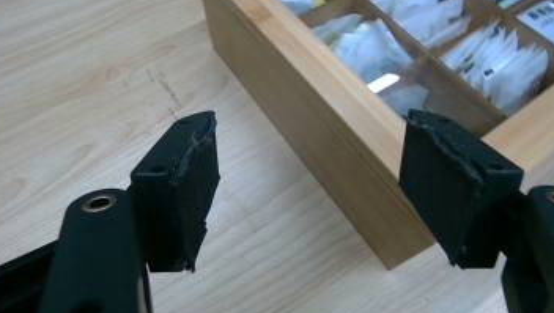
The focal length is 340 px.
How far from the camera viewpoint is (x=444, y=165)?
8.4 cm

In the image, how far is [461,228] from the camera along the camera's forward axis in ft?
0.26

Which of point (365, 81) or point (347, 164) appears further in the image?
point (365, 81)

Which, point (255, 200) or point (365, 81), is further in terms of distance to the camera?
point (255, 200)

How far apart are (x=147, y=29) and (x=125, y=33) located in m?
0.02

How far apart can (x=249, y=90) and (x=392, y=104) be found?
0.12 meters

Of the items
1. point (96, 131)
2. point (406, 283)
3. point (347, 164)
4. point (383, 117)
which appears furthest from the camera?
point (96, 131)

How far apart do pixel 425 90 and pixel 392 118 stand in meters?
0.06

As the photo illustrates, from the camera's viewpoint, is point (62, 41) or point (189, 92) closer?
point (189, 92)

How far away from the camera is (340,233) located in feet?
0.73

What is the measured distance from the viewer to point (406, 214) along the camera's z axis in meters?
0.16

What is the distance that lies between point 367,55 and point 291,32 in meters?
0.05

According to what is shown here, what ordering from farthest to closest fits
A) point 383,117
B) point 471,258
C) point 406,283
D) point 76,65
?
point 76,65
point 406,283
point 383,117
point 471,258

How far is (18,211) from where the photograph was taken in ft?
0.76

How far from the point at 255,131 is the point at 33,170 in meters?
0.16

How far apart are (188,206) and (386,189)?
0.354 ft

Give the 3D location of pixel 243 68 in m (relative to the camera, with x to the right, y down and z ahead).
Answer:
(-0.025, -0.067, 0.257)

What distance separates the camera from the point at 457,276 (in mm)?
209

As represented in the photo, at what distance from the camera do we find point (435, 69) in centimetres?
19.5

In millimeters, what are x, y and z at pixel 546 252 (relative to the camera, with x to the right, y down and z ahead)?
(48, 17, 59)

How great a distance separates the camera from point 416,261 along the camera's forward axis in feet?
0.70

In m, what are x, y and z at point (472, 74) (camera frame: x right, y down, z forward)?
(0.115, -0.048, 0.193)

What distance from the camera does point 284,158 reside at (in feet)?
0.81
